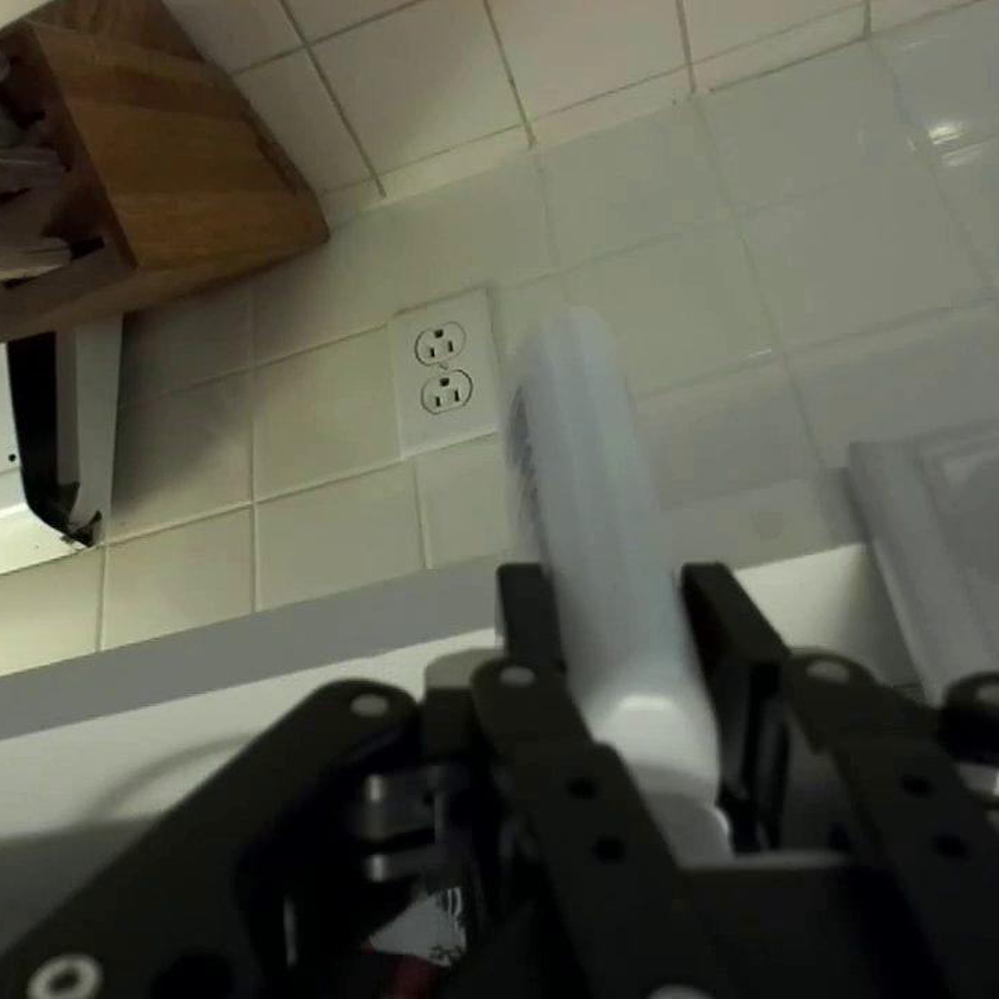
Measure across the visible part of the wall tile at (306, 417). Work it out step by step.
Actual span ≈ 9.8 cm
Edges: (254, 432), (393, 393)
Apparent span = √((393 - 254)² + (432 - 393)²) = 144 px
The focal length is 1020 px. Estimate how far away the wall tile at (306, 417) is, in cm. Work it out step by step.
Depth = focal length · actual span / apparent span = 1020 · 9.8 / 144 = 69.4 cm
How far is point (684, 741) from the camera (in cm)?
14.9
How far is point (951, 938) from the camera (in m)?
0.076
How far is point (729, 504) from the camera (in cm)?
23.2
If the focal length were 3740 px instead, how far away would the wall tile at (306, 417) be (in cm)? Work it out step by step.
Depth = focal length · actual span / apparent span = 3740 · 9.8 / 144 = 254.5 cm
